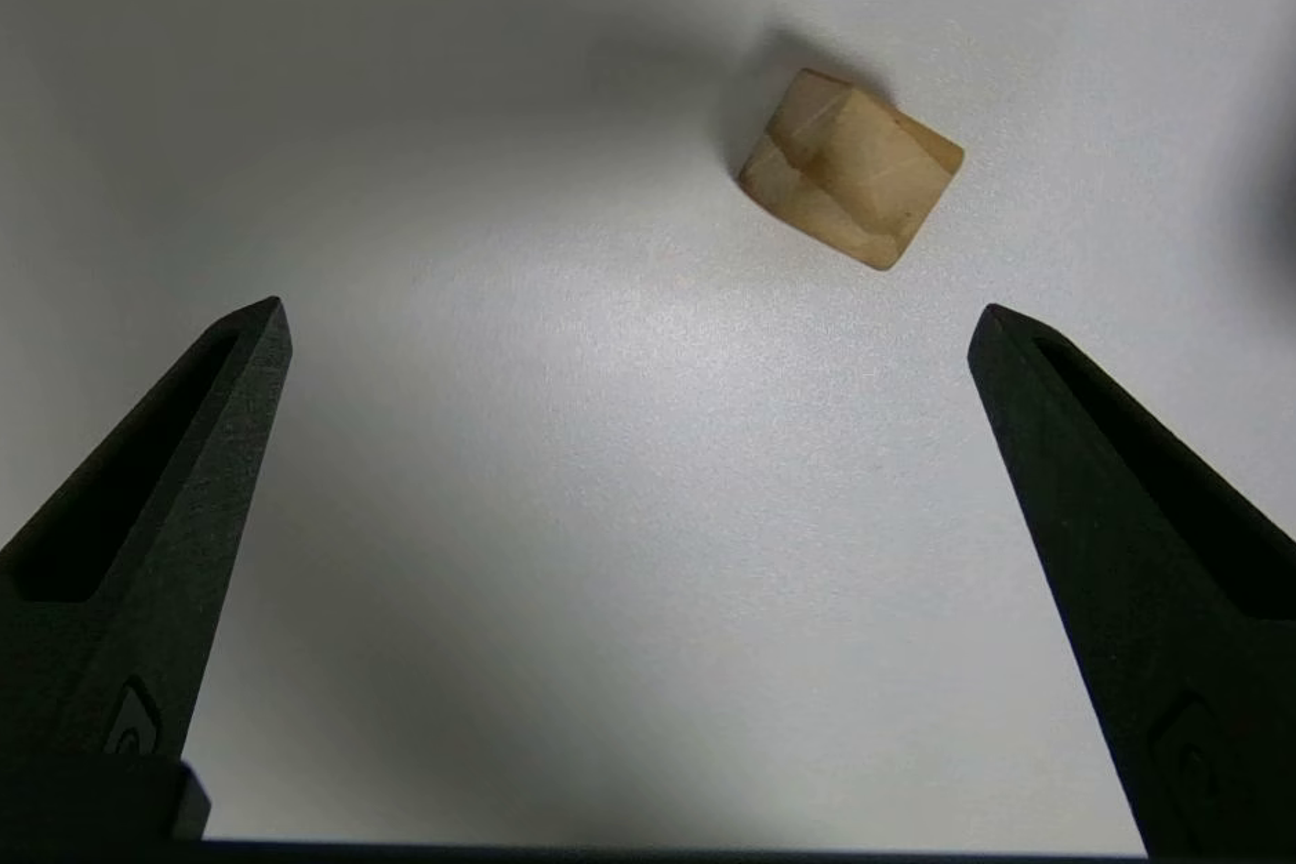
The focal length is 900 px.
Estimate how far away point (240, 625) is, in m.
0.21
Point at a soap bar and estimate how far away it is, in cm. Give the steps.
Pixel: (852, 169)
Endpoints: (769, 124), (927, 214)
Size in pixels = sqrt((927 - 769)^2 + (214 - 124)^2) = 182 px
Actual size: about 3.4 cm
Depth = focal length * actual size / size in pixels = 900 * 3.4 / 182 = 16.8 cm
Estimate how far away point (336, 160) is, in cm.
17.3
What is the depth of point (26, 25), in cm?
15.7
